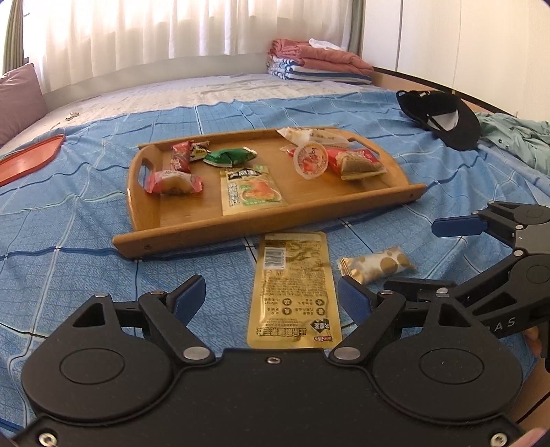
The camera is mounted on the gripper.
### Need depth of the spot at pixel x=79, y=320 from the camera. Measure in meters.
I'd say 0.066 meters.

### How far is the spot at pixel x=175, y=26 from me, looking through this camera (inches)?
I'd say 44.1 inches.

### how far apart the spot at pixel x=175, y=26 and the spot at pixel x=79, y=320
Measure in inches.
About 64.8 inches.

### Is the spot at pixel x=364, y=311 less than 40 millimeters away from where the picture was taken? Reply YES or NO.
NO

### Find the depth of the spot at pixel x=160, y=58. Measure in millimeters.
Roughly 1214 millimeters from the viewpoint.

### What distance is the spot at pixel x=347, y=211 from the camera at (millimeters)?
Its depth is about 273 millimeters.

